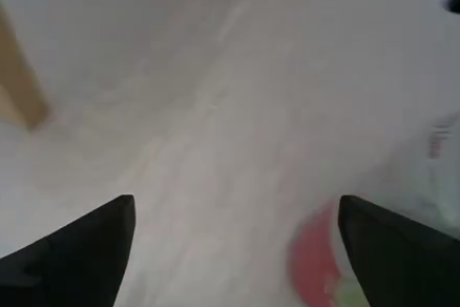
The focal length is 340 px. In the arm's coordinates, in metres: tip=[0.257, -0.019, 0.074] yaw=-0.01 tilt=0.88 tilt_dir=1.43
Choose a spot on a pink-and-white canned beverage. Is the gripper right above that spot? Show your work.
Pink-and-white canned beverage: pixel (456, 181)
Going straight down, the gripper lands at: (198, 263)
Error right in the picture ~ 0.055 m
Error up in the picture ~ 0.001 m
Picture right, in the arm's axes = (cos(yaw), sin(yaw)) = (cos(-0.01), sin(-0.01)) = (1.000, -0.010)
Picture up, in the arm's axes = (-sin(yaw), cos(yaw)) = (0.010, 1.000)
Move = error right * picture right + error up * picture up = 0.055 * (1.000, -0.010) + 0.001 * (0.010, 1.000) = (0.055, 0.000) m
Target = tip + move = (0.257, -0.019) + (0.055, 0.000) = (0.312, -0.019) m
Distance to move = sqrt(0.055**2 + 0.000**2) = 0.055 m
Lined up (within 0.02 m)? 0.055 >= 0.02, so no
